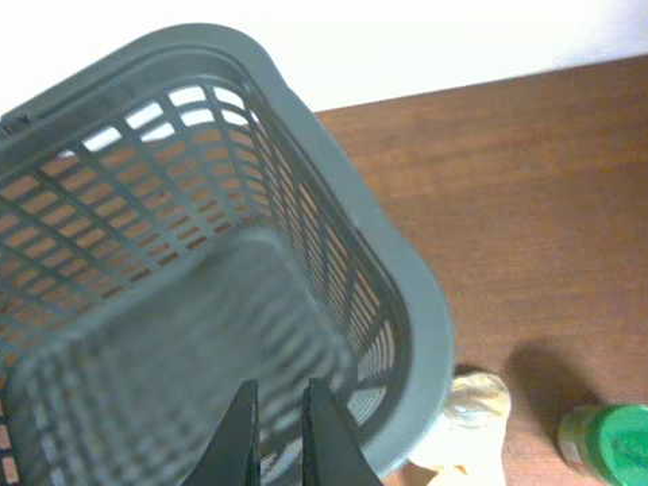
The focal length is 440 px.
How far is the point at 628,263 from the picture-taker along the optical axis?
48.7 cm

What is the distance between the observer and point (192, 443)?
17.00 inches

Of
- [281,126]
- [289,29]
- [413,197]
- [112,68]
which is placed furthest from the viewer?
[413,197]

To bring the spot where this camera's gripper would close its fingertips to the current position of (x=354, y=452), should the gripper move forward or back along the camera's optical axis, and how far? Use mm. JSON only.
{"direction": "back", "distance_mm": 32}

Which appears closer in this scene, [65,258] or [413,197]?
[65,258]

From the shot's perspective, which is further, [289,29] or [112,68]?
[289,29]

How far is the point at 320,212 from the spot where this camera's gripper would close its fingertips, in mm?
183

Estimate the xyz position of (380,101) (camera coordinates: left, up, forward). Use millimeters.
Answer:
(-74, 189, 594)

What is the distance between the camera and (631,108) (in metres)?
0.554

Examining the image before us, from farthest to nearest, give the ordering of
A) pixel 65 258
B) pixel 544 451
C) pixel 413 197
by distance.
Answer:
1. pixel 413 197
2. pixel 544 451
3. pixel 65 258

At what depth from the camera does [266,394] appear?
443 millimetres

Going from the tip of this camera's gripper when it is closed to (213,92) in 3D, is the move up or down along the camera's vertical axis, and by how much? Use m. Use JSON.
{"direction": "up", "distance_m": 0.148}

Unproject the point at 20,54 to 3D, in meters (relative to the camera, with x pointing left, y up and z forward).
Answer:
(0.328, 0.205, 0.445)

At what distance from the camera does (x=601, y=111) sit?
1.826ft

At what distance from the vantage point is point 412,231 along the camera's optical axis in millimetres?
523

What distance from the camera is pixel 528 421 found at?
0.440m

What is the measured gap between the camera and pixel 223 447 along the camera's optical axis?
0.214 feet

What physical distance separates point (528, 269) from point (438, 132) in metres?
0.199

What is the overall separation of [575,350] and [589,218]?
0.150 meters

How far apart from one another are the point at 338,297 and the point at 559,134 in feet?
1.224

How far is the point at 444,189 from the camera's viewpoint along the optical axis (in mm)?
538

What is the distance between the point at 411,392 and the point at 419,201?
365 millimetres

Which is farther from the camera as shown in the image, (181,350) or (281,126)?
(181,350)

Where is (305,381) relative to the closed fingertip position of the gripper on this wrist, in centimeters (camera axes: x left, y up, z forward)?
(1.1, -10.6, 35.0)

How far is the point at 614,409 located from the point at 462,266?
18.9 centimetres

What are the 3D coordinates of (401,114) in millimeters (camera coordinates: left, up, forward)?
(-101, 169, 584)

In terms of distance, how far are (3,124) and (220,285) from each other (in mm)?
267
